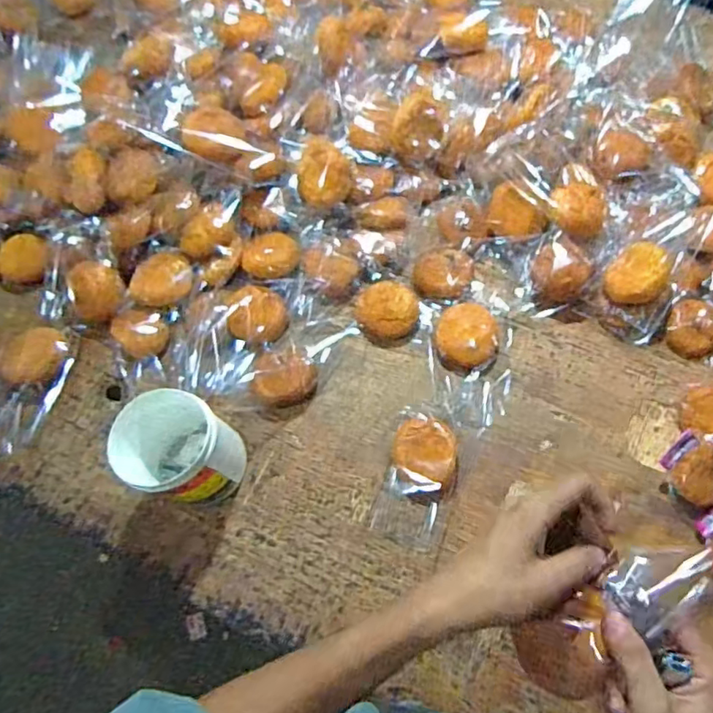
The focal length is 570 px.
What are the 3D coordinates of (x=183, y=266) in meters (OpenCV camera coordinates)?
(-0.237, -0.127, 0.840)

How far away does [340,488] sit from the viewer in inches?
28.41

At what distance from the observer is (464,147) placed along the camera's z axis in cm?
82.6

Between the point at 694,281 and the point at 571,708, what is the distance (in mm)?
568

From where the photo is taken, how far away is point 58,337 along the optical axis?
2.772 feet

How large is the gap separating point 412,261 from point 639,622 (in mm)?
537

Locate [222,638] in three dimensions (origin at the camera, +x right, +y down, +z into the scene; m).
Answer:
(-0.147, 0.322, 0.673)

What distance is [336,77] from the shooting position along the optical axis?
855 mm

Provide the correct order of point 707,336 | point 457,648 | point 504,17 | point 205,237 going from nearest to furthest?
1. point 457,648
2. point 707,336
3. point 205,237
4. point 504,17

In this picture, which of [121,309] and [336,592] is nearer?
[336,592]

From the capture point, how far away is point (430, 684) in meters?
0.619

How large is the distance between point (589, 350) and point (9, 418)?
77.1 centimetres

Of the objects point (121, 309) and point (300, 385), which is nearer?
point (300, 385)

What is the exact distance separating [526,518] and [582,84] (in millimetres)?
756

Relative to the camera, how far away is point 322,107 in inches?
33.43

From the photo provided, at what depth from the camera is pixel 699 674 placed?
1.140 feet

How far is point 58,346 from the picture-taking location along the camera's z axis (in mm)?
831

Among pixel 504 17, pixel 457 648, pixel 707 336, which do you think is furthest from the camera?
pixel 504 17

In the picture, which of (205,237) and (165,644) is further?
(205,237)

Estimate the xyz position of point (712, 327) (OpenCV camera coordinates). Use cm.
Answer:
(47.4, -3.9, 69.5)

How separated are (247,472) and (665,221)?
649 millimetres

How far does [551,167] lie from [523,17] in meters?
0.347

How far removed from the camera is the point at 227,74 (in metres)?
0.882
